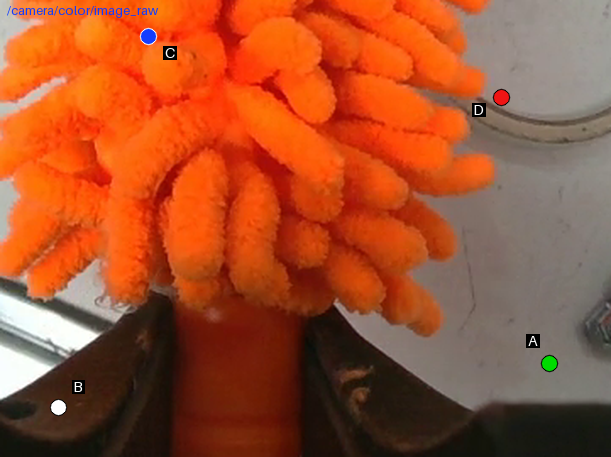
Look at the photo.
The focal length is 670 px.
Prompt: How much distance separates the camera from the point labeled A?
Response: about 23.9 cm

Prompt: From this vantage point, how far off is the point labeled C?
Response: about 10.5 cm

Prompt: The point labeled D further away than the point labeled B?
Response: yes

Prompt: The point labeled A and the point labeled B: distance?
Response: about 19.8 cm

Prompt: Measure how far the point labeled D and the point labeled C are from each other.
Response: about 17.2 cm

